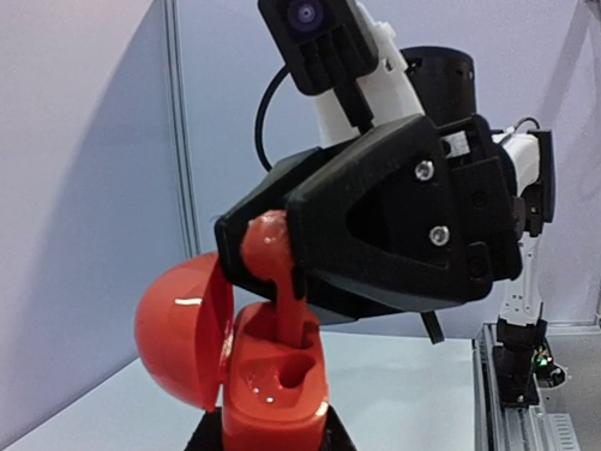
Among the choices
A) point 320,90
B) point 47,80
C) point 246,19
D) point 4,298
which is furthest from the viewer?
point 246,19

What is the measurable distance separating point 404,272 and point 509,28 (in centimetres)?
83.6

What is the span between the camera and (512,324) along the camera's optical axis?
1.959 feet

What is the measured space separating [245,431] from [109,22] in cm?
92.7

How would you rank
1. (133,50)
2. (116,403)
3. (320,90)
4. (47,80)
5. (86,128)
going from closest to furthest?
(320,90) → (47,80) → (116,403) → (86,128) → (133,50)

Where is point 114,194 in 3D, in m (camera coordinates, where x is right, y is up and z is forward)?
(-0.391, 0.063, 0.799)

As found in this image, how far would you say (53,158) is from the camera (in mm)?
641

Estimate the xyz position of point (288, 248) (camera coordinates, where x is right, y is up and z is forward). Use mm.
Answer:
(-3, -5, 86)

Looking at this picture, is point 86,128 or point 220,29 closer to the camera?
point 86,128

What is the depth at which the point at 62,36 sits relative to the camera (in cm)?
63.4

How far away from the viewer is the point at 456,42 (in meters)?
0.752

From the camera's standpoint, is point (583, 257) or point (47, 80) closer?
point (47, 80)

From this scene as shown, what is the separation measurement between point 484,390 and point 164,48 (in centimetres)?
105.1

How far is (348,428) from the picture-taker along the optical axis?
59.0 centimetres

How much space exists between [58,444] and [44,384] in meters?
0.124

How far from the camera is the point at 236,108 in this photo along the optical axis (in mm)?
951

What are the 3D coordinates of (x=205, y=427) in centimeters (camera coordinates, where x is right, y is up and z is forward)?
(-2.0, -4.5, 8.1)

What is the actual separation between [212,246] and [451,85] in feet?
3.039

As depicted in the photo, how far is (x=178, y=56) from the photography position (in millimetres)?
968

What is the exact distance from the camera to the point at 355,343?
86.8 cm

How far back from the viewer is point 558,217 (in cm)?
76.1

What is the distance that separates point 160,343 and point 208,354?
1.0 centimetres

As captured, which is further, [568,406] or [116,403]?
[116,403]
